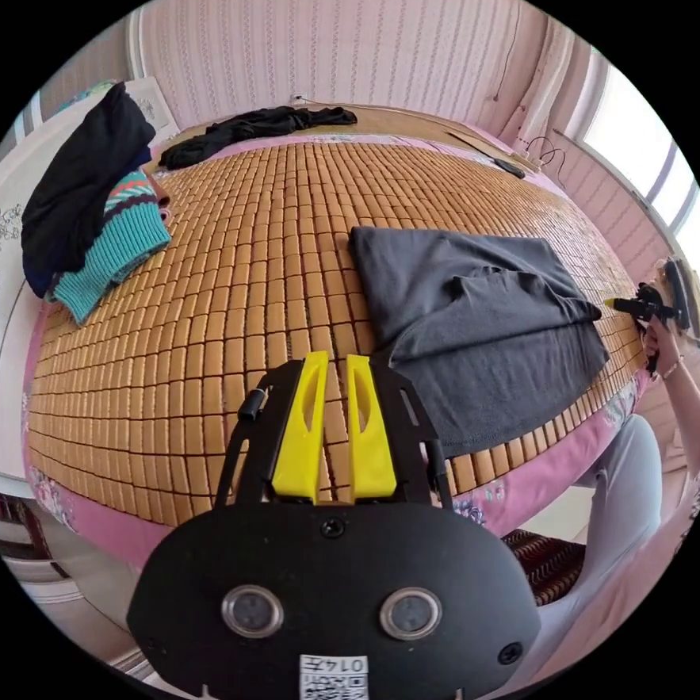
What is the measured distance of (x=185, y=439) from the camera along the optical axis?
0.638 ft

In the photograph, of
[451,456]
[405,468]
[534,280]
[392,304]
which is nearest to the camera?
[405,468]

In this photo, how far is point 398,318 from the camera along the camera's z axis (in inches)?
10.46

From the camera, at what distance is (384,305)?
0.880ft

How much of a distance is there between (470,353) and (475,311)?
67 millimetres

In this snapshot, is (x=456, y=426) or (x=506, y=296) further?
(x=506, y=296)

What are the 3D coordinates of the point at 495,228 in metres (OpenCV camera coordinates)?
(0.336, -0.277, 0.406)

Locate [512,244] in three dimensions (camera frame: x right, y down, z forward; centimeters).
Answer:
(34.9, -22.5, 37.4)

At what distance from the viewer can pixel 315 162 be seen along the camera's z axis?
0.440 meters

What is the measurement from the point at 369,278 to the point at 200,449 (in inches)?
11.27

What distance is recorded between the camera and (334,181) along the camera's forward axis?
405 millimetres

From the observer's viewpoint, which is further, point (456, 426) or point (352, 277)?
point (352, 277)

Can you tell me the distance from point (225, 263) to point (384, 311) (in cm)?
24.4

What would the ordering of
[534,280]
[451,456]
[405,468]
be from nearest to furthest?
[405,468], [451,456], [534,280]

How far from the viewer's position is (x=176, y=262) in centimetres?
29.3

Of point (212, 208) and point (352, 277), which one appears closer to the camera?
point (352, 277)

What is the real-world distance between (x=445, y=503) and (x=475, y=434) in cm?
20.8

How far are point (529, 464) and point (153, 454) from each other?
0.465 meters

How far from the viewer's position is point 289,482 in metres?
0.060

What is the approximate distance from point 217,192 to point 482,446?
2.212 ft

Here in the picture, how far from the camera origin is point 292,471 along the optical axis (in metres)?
0.063

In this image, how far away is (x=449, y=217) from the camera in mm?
395

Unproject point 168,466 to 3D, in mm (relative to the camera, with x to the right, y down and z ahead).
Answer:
(-204, 131, 180)
